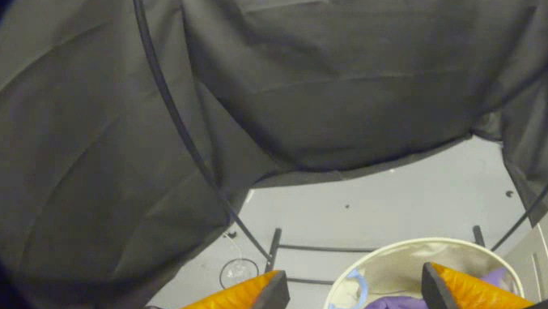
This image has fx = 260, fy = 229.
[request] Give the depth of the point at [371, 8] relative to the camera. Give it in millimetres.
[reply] About 752mm.
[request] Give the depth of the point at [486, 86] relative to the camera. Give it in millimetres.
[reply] About 861mm.
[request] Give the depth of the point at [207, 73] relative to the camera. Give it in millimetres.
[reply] About 986mm.
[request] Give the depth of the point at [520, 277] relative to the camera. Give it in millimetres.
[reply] About 392mm.
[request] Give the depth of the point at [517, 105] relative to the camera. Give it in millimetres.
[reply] About 858mm.
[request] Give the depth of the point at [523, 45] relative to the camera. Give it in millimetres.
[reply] About 667mm.
